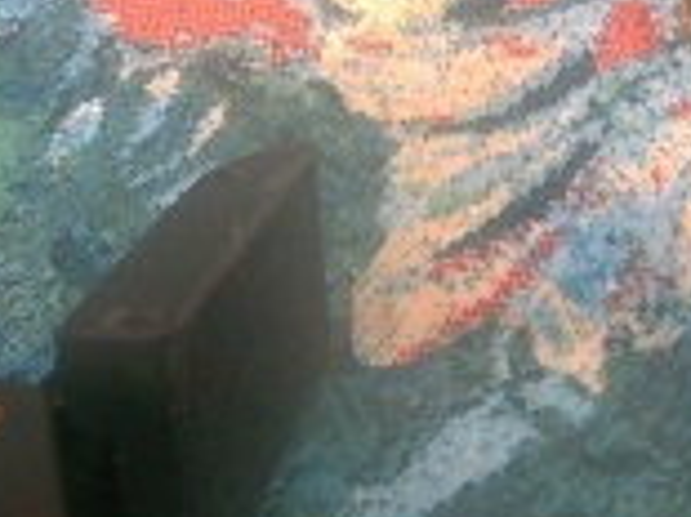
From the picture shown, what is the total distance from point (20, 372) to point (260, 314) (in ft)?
0.14

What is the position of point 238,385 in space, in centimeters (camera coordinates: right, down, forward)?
(-0.8, 0.9, 7.8)

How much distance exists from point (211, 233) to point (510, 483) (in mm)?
46

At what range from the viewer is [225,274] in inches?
2.96

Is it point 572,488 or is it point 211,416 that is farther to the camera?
point 572,488

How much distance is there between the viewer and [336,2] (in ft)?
0.40

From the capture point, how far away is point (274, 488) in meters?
0.10

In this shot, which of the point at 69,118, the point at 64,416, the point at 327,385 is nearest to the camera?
the point at 64,416

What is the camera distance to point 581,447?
4.14 inches

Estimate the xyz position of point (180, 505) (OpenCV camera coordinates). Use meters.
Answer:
(-0.011, 0.017, 0.072)

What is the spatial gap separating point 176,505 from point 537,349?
5.0 centimetres

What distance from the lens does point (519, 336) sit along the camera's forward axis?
0.11 metres

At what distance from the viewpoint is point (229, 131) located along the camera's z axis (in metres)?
0.12

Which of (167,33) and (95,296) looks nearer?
(95,296)

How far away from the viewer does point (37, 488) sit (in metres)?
0.06

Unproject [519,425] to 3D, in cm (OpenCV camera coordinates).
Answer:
(1.9, 1.8, 10.7)

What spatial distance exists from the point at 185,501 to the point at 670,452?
0.06 m

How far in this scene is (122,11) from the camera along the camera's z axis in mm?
129

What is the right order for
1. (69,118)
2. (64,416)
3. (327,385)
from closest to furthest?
1. (64,416)
2. (327,385)
3. (69,118)

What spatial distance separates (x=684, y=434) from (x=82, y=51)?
0.09 m

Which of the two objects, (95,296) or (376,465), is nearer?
(95,296)

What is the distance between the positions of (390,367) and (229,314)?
31 millimetres

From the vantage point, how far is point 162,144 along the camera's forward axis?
0.398ft
